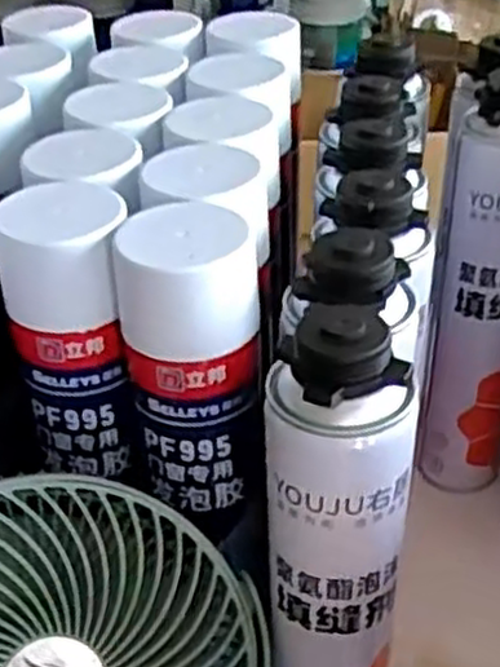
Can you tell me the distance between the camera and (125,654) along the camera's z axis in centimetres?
43.2

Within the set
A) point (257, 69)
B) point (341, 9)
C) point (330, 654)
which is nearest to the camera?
point (330, 654)

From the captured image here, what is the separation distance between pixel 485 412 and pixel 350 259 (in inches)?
12.37

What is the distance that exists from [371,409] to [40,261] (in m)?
0.167

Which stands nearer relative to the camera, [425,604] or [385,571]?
[385,571]

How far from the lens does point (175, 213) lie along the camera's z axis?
430 millimetres

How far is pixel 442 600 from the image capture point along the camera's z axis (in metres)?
0.865

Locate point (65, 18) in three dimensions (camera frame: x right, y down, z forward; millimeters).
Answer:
(-130, -218, 677)

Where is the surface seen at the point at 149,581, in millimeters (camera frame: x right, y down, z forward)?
(-50, 122, 438)

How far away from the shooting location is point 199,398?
43.3 centimetres

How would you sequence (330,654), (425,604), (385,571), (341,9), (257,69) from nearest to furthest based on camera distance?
(385,571) → (330,654) → (257,69) → (425,604) → (341,9)

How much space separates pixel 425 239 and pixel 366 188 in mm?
43

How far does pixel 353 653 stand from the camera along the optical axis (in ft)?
1.501

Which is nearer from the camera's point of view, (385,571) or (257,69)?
(385,571)

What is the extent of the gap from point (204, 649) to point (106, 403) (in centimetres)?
13.5

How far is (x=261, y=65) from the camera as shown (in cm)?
58.9

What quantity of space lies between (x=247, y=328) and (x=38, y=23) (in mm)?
353

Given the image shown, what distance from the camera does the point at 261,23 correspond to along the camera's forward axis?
654mm

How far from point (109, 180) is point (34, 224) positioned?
0.060 meters

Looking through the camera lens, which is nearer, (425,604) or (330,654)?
(330,654)

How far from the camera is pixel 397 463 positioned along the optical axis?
1.255ft

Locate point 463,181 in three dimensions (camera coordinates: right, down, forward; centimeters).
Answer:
(13.7, -9.5, 60.9)

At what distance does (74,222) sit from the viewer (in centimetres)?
43.0
